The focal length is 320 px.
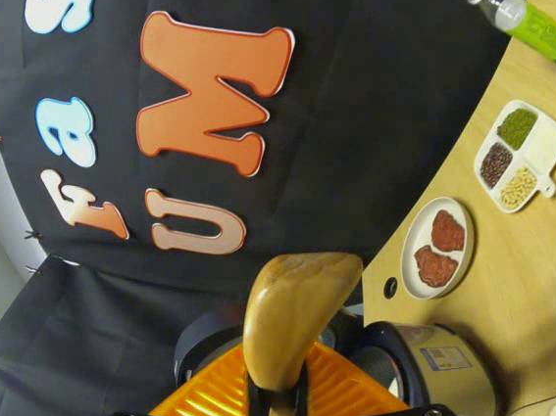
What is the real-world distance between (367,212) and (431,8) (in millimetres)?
535

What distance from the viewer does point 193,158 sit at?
679 millimetres

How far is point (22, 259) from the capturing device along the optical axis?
1.21m

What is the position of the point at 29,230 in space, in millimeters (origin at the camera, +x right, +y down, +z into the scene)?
(-1080, 123, 1057)

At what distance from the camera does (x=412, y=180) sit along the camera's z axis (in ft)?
2.17

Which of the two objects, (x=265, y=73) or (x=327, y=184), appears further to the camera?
(x=327, y=184)

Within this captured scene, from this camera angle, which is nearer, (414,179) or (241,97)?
(241,97)

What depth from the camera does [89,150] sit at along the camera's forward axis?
0.70 meters

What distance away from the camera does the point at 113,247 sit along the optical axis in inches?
37.97

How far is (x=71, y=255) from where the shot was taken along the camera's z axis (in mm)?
1066

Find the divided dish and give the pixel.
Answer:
(519,154)

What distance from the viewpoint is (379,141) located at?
60.9 centimetres

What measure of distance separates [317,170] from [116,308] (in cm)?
96.3

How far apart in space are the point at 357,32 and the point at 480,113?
0.29m

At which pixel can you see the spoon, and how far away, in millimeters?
[289, 318], 91 millimeters

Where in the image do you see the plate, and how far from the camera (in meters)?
[438, 249], 0.527 meters

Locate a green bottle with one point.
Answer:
(530, 25)

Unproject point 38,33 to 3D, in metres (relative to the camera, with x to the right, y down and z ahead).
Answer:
(-0.589, -0.483, 0.482)

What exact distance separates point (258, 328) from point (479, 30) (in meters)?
0.63

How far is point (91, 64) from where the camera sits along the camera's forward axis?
53.6cm

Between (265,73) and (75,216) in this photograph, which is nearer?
(265,73)

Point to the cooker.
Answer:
(438, 372)
